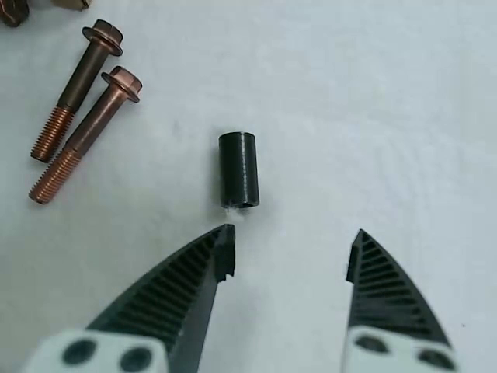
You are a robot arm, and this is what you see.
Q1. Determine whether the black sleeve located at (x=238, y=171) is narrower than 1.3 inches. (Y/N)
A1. Y

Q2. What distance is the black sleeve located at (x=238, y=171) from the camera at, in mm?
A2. roughly 159 millimeters

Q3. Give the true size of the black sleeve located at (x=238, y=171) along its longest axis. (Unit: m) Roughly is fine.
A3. roughly 0.04 meters

